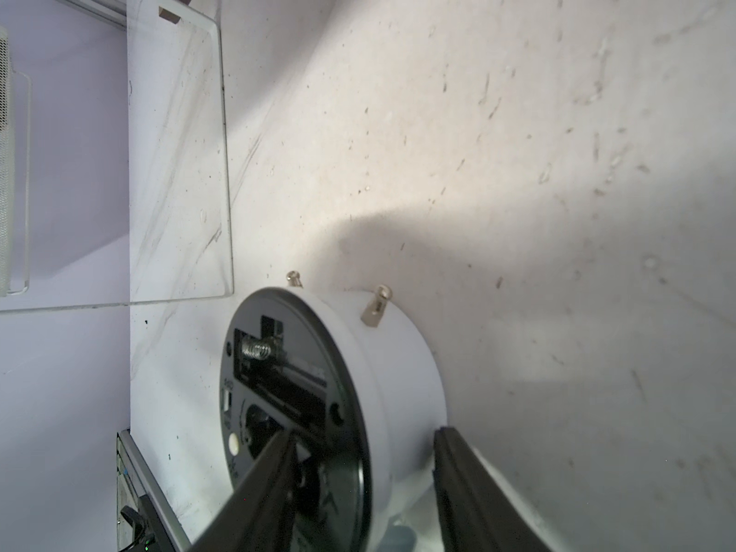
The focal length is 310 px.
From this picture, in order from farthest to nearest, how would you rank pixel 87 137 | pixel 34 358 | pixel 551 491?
pixel 87 137 → pixel 34 358 → pixel 551 491

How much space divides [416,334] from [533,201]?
0.183 ft

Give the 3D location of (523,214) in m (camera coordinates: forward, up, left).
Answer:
(0.090, 0.017, -0.045)

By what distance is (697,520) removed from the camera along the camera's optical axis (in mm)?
69

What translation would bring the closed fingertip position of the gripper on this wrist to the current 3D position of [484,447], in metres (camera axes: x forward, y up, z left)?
(0.005, -0.003, -0.038)

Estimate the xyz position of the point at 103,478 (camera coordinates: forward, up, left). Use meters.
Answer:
(0.554, -0.338, 0.476)

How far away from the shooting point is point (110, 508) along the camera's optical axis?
561 millimetres

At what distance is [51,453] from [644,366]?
0.772m

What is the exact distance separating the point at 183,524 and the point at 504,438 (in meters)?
0.371

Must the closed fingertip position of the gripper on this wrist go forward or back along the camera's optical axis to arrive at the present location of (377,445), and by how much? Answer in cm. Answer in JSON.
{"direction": "back", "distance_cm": 1.7}

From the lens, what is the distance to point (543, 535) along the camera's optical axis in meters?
0.090

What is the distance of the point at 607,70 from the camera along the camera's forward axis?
0.076 meters

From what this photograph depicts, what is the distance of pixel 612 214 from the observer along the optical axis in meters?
0.077

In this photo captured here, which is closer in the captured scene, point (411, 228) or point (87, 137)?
point (411, 228)

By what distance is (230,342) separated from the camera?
0.408 ft

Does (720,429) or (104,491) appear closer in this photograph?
(720,429)

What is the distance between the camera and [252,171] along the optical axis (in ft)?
0.665

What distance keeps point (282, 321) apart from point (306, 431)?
32mm

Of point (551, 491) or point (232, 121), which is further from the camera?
point (232, 121)

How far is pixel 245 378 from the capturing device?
115 millimetres

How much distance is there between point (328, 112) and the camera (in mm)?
148

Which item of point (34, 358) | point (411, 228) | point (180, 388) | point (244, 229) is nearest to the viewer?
point (411, 228)

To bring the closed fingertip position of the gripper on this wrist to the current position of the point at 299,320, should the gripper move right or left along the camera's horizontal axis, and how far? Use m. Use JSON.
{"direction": "left", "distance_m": 0.020}

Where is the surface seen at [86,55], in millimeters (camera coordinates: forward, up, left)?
(533, 366, 502)

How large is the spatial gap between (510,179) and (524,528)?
0.261 ft

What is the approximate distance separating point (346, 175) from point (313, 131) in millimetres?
35

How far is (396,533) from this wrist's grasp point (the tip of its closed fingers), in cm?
5.4
